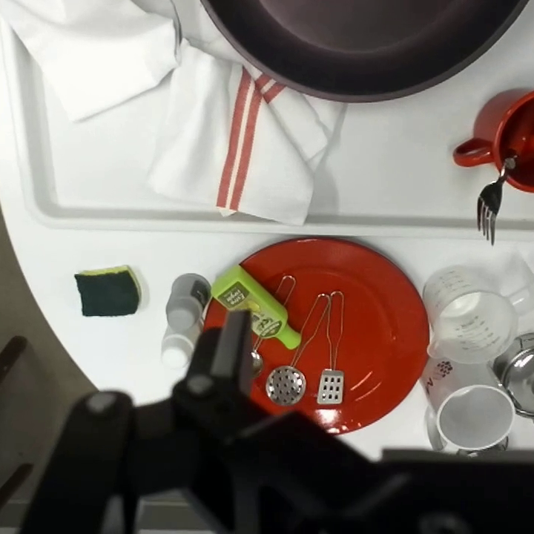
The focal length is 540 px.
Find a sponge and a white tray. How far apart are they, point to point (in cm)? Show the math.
Sponge: at (108, 291), depth ≈ 60.9 cm
White tray: at (131, 223), depth ≈ 57.0 cm
Offset across the image ≈ 8.2 cm
Depth offset = 60.9 − 57.0 = 3.9 cm
Total distance = √(offset across the image² + depth offset²) = √(8.2² + 3.9²) = 9.1 cm
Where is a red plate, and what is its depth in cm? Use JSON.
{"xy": [376, 320], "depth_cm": 60.1}
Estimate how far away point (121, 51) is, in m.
0.504
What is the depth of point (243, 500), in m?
0.098
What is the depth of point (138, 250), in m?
0.598
